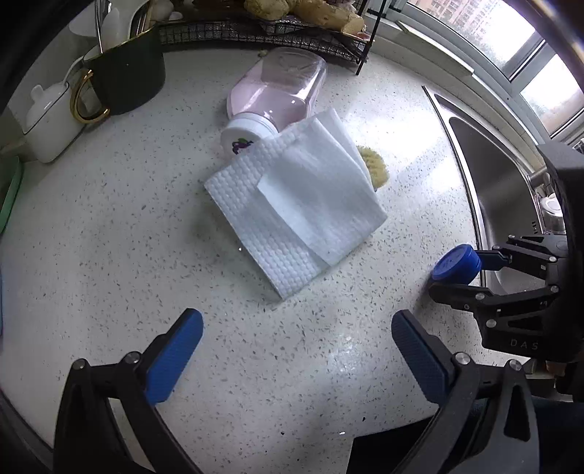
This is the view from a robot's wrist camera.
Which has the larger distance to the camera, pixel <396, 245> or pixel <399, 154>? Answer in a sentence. Checking pixel <396, 245> against pixel <399, 154>, the farther from the camera turns out to be pixel <399, 154>.
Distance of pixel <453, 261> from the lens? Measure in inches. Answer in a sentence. Seen from the camera, pixel <453, 261> lies at a depth of 6.1 in.
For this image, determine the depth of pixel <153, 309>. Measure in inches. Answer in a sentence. Seen from the camera, pixel <153, 309> lies at a depth of 5.1 in.
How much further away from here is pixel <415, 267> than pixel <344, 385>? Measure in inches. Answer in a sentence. The range offset of pixel <415, 267> beyond pixel <344, 385> is 1.4 in.
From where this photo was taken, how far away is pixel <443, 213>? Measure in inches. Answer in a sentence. In camera coordinates, pixel <443, 213> has a depth of 7.7 in.
